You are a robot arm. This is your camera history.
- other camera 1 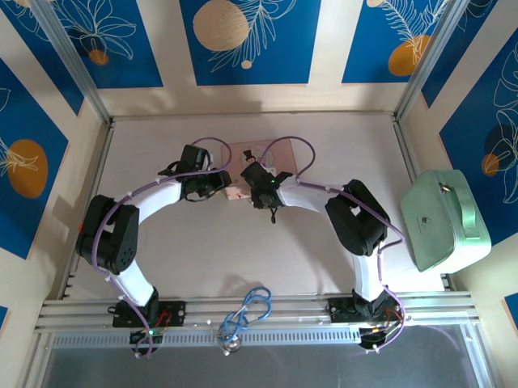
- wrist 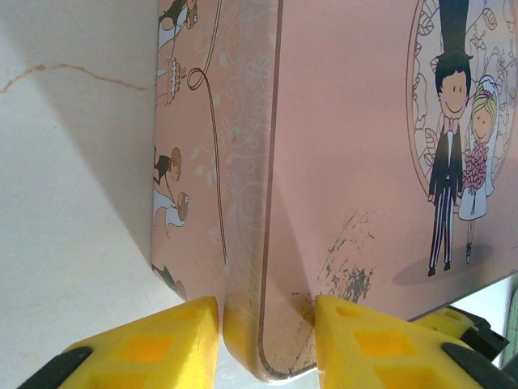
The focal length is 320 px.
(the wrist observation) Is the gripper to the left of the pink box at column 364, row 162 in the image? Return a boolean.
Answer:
true
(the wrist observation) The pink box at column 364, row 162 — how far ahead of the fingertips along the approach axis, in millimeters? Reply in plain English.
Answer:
Looks like 23 mm.
